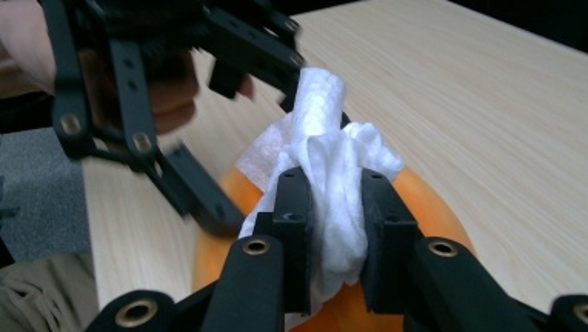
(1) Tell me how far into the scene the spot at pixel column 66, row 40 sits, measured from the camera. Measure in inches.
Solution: 4.8
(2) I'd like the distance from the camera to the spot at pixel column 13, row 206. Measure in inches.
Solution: 45.3
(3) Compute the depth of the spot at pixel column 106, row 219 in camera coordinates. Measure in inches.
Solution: 10.0
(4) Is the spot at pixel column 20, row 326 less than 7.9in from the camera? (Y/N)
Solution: N
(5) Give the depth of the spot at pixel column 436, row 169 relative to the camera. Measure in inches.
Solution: 11.3
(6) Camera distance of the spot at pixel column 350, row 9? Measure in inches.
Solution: 22.2
